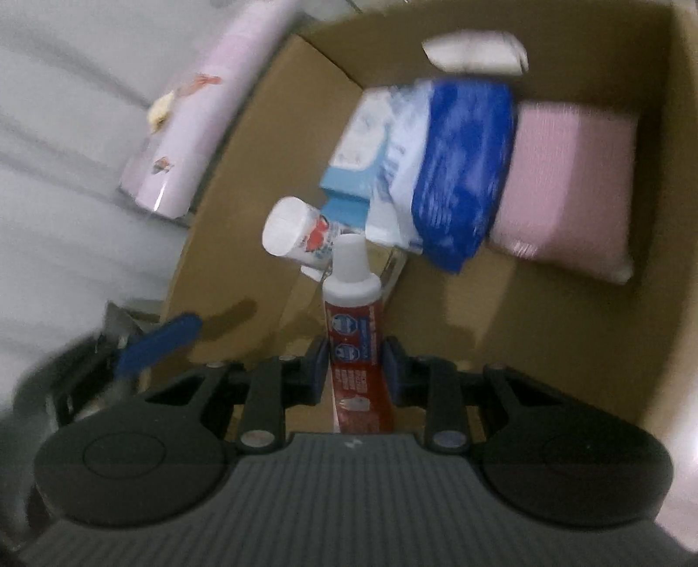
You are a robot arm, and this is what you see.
The open cardboard box at (567, 323) is how far from the camera in m?
0.163 meters
The point at (261, 243): more than 0.6 meters from the lens or not?
no
What's the depth of the point at (592, 151) in this frame in m?
0.145 meters
